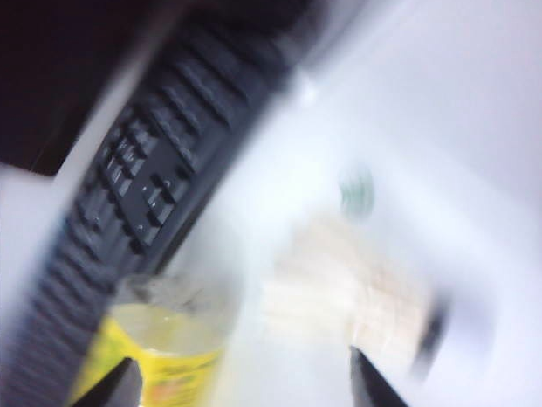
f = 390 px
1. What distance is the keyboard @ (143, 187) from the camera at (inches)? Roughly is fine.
11 in or so.
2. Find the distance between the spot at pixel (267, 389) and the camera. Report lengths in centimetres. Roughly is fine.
Close to 21 cm.
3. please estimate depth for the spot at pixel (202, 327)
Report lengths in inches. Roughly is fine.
I'd estimate 9 in.
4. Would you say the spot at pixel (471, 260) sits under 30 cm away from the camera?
yes
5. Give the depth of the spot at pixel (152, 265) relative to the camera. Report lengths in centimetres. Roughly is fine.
Roughly 27 cm from the viewpoint.
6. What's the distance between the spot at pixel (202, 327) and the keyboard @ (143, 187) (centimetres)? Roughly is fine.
Best guess: 11 cm.
